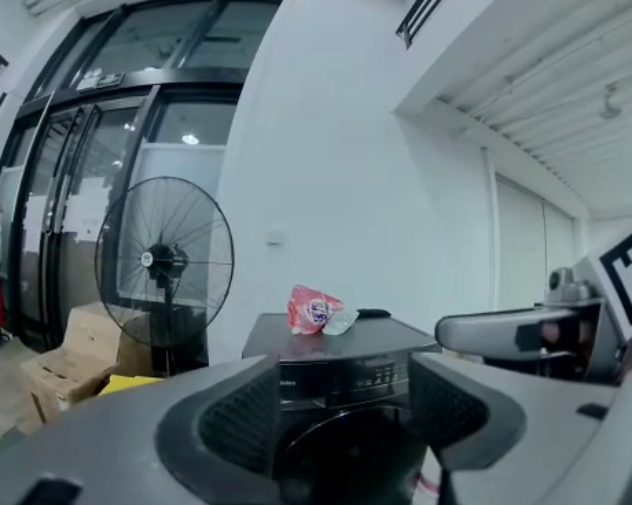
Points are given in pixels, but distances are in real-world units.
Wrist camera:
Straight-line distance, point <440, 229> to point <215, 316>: 63 in.
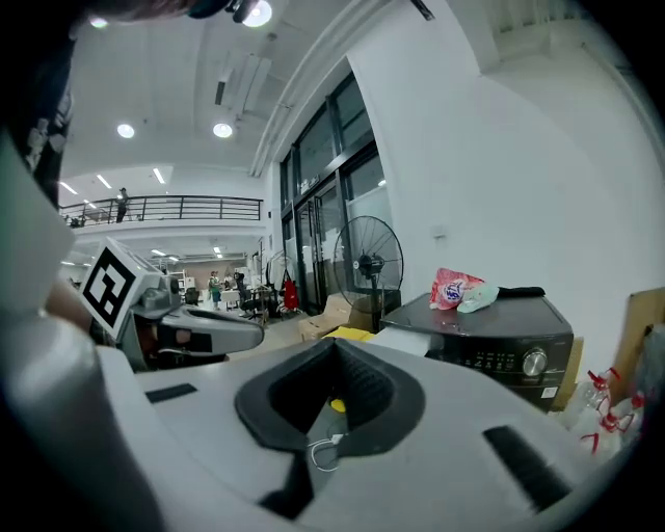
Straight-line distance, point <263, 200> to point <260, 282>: 117 in.
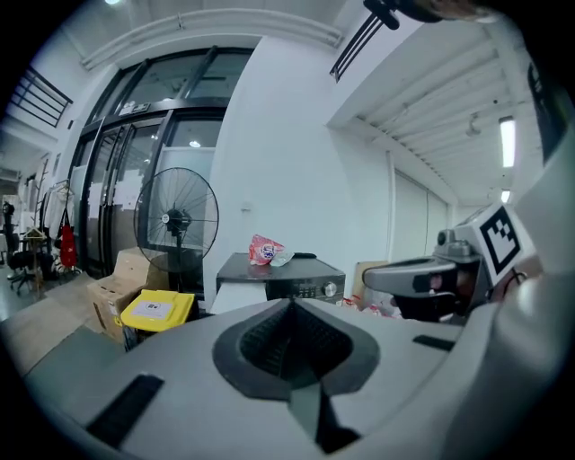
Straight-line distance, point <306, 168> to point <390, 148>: 62 in.
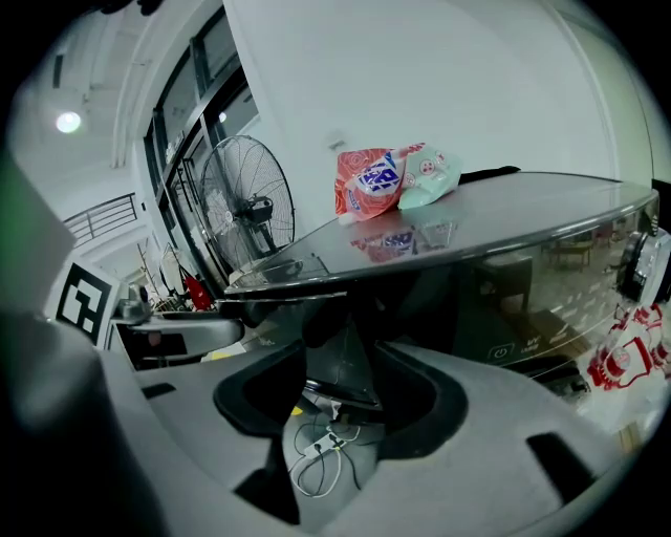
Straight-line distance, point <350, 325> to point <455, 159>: 12 in.
